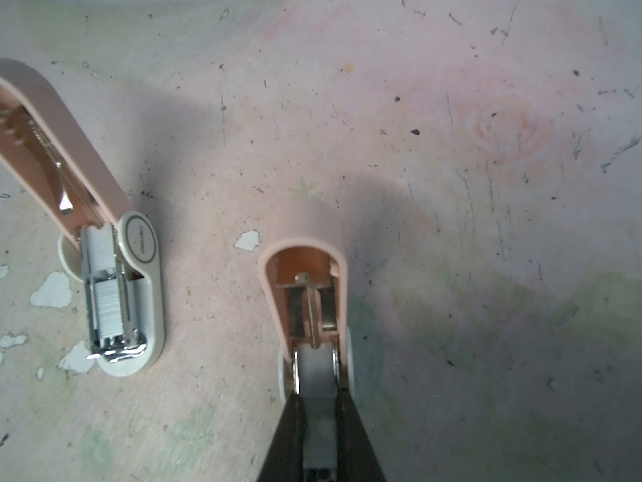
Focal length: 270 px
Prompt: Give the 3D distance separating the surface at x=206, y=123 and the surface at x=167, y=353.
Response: 11.3 cm.

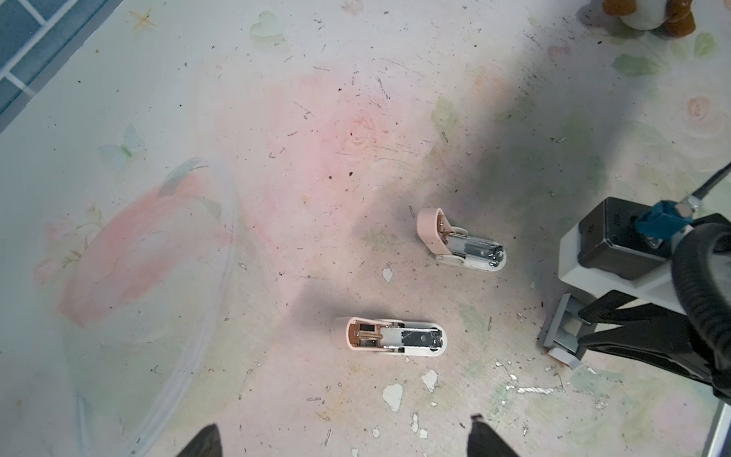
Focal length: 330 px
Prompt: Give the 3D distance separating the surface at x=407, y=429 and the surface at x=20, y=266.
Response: 38.1 cm.

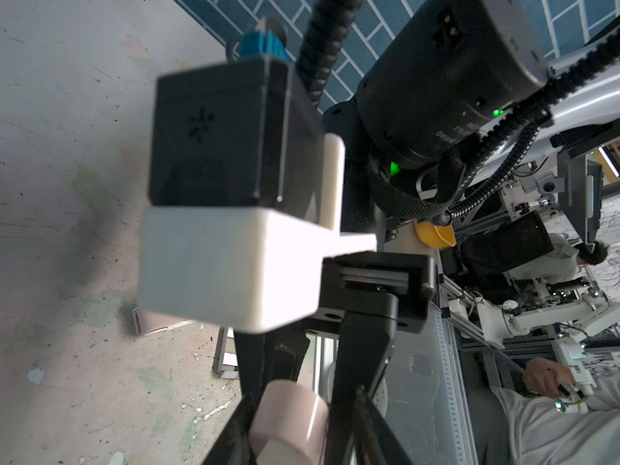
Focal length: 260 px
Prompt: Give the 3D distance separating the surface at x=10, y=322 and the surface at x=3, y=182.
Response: 11.7 cm.

